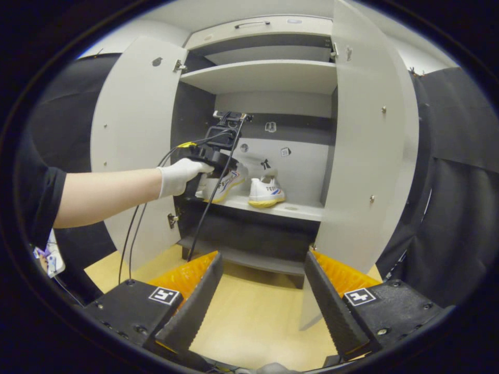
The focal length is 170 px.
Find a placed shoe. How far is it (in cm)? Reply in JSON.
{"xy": [266, 192], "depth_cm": 41.6}
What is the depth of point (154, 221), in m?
0.419
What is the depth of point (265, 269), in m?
0.449
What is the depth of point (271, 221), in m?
0.727
